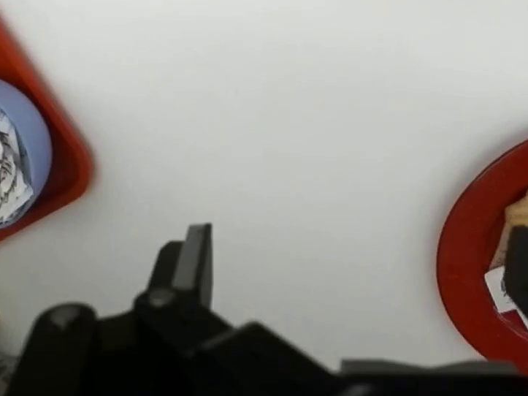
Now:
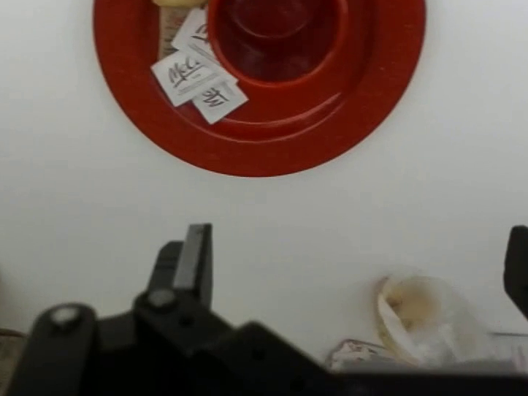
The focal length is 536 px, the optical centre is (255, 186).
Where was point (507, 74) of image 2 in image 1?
out of view
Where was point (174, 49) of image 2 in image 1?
hidden
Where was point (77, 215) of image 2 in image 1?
out of view
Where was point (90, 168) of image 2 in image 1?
[389, 355]
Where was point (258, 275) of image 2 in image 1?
out of view
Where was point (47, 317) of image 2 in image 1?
on the gripper
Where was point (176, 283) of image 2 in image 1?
on the gripper
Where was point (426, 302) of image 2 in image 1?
out of view
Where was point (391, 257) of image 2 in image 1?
out of view
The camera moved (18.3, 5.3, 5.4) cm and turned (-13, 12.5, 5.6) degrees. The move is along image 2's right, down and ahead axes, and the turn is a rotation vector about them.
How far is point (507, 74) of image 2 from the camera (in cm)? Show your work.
Same point in image 1: out of view, so can't triangulate
Depth by eye ≈ 45.7 cm
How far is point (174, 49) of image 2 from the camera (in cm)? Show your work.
Same point in image 1: hidden, so can't triangulate
Depth by eye ≈ 44.0 cm
